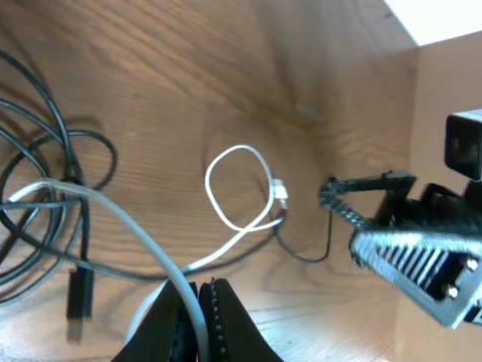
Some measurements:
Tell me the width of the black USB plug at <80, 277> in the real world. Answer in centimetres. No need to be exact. ~2 centimeters
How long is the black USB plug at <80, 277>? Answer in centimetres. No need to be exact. ~6 centimeters
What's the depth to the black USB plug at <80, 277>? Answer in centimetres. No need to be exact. ~27 centimeters
